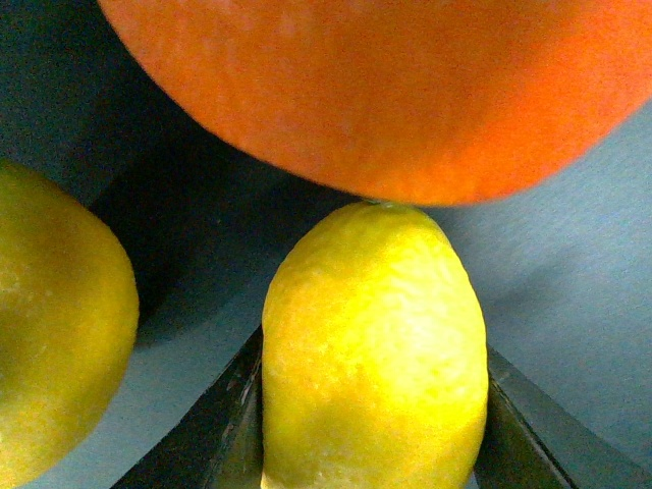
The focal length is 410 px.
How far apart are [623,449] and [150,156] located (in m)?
0.186

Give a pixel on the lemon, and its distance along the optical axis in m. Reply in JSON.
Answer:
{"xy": [375, 325], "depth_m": 0.067}

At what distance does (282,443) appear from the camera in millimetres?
74

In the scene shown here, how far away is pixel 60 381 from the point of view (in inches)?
3.43

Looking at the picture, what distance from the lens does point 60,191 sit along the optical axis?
0.342 ft

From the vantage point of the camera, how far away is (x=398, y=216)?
7.7cm

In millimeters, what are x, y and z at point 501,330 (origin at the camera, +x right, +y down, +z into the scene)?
(56, 26, 130)

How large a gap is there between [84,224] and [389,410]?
0.086 meters

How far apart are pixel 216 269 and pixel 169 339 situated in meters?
0.035

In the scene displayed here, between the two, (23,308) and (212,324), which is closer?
(23,308)

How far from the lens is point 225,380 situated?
0.075m

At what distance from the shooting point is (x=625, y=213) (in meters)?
0.117

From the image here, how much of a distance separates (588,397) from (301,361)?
0.376 ft

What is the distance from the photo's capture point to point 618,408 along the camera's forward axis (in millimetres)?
131

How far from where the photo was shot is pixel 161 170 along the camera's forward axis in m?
0.136

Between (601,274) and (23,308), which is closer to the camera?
(23,308)

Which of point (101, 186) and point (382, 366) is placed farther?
point (101, 186)

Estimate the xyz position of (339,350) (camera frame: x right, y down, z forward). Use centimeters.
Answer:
(0.2, 1.7, 6.7)
